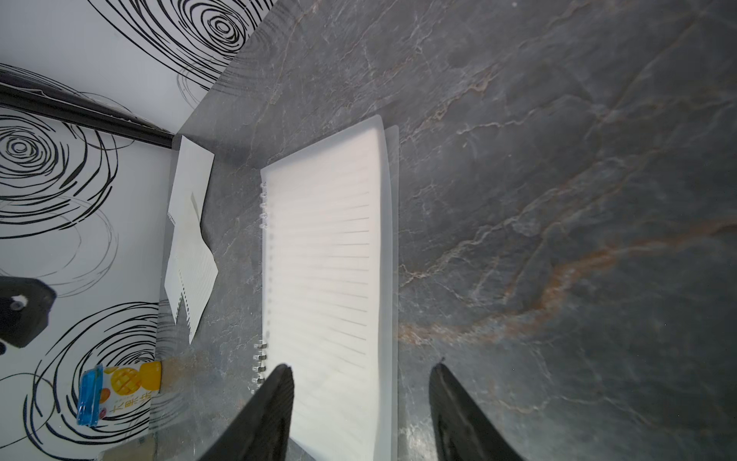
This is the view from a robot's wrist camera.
How much left-right adjustment before the fingers are lined up with the lined page @ (323, 186) (meters)? Answer: left: 0.032 m
Along the direction of approach, how far does the lined page @ (323, 186) lie ahead of the tips (meters)? Answer: 0.140 m
